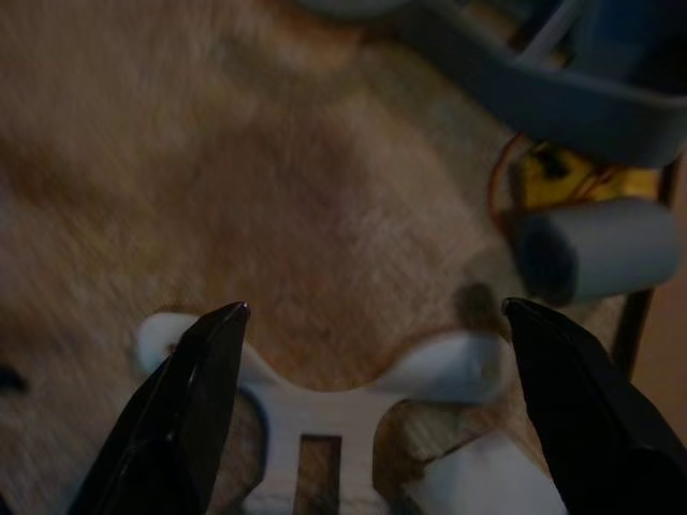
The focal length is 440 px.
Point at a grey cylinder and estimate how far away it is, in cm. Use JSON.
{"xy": [612, 247], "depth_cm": 11.2}
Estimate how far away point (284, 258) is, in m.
0.132
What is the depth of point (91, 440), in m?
0.113
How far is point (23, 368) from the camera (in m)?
0.117
